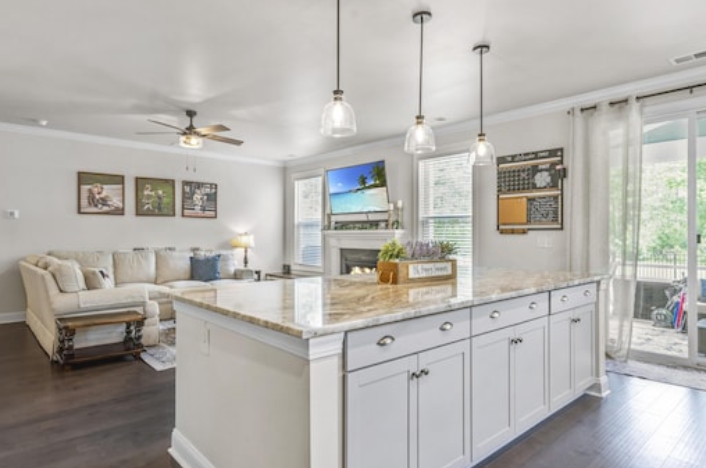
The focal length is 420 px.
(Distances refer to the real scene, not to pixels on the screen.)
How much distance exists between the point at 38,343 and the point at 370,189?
4.71m

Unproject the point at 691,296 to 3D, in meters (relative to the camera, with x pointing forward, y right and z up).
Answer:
(4.02, 3.08, -0.57)

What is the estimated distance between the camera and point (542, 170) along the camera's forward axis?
4780 mm

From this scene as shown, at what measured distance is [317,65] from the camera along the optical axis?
361 cm

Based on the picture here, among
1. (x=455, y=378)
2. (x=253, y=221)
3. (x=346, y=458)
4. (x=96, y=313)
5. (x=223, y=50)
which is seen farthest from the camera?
(x=253, y=221)

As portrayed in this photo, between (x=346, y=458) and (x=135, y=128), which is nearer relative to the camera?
(x=346, y=458)

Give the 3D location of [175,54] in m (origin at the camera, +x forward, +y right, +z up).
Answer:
(3.32, -1.42, 1.43)

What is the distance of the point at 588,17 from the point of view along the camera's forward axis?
287 centimetres

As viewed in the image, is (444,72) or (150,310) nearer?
(444,72)

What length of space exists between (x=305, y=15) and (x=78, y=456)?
297cm

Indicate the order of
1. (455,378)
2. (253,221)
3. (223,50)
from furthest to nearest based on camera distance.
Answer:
(253,221), (223,50), (455,378)

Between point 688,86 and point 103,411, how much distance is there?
215 inches

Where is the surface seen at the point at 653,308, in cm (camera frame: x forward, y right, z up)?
(421, 288, -72)

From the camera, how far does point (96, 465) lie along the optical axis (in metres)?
2.17

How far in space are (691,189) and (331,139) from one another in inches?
167

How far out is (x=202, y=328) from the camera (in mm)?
2042

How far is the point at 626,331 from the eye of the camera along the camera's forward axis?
4.19 metres

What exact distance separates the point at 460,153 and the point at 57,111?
16.2 ft

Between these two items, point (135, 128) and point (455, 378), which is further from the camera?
point (135, 128)

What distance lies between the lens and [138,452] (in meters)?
2.32

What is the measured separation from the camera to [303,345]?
1444mm

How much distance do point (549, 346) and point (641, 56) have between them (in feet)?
8.26

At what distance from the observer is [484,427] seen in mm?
2241
